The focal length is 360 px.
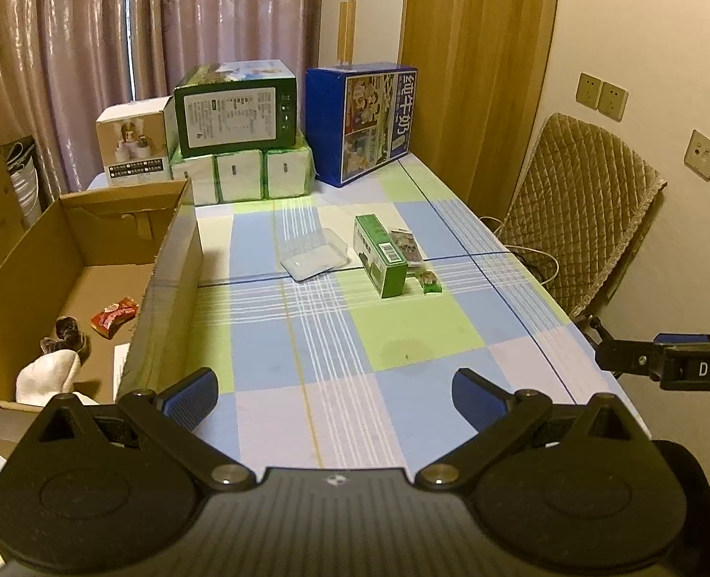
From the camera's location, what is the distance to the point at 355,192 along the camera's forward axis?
2.247 ft

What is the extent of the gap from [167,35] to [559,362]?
1691 mm

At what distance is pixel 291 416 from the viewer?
1.084 ft

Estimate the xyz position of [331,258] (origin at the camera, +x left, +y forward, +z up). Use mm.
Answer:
(35, 525, 44)

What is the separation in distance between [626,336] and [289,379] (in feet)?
3.044

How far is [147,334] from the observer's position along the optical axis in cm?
24.7

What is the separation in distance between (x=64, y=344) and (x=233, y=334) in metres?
0.209

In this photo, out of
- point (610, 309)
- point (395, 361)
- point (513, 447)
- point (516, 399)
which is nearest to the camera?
point (513, 447)

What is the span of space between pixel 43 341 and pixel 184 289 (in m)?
0.199

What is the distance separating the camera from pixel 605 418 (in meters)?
0.075

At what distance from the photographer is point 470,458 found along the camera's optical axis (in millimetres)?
65

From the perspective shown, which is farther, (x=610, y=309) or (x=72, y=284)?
(x=610, y=309)

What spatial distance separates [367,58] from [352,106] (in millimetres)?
453

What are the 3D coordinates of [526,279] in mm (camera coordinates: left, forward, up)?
(-276, 533, 13)

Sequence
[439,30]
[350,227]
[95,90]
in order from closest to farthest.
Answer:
[350,227] → [439,30] → [95,90]

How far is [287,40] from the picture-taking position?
4.205ft

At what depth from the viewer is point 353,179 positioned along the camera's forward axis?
28.25 inches

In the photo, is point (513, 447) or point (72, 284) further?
point (72, 284)

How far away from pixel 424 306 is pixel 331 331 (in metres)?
0.130

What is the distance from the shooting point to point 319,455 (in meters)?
0.302

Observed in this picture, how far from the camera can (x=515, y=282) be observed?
525 millimetres

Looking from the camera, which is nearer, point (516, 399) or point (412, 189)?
point (516, 399)

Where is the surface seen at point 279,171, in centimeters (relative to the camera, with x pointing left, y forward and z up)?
(13.3, 60.7, 20.8)
